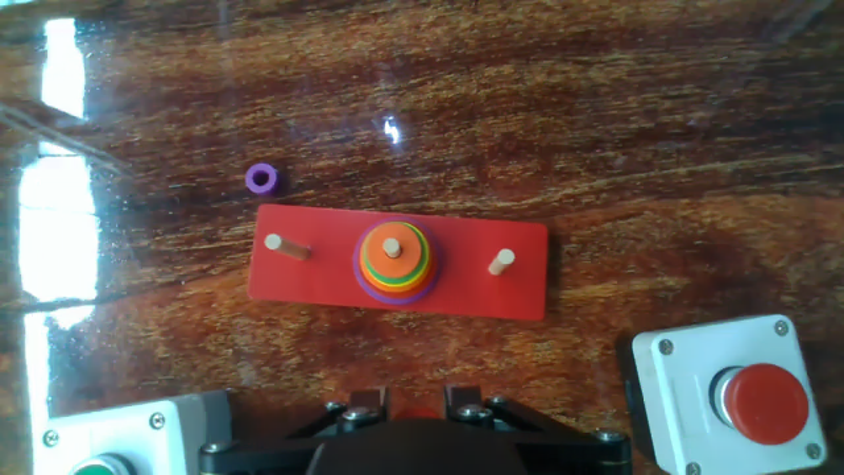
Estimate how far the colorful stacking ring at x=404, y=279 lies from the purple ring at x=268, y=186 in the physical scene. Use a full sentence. The segment joining the purple ring at x=268, y=186 and the colorful stacking ring at x=404, y=279 has a length of 10.7 centimeters.
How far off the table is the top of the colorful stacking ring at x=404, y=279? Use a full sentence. The top of the colorful stacking ring at x=404, y=279 is 4.9 centimeters above the table.
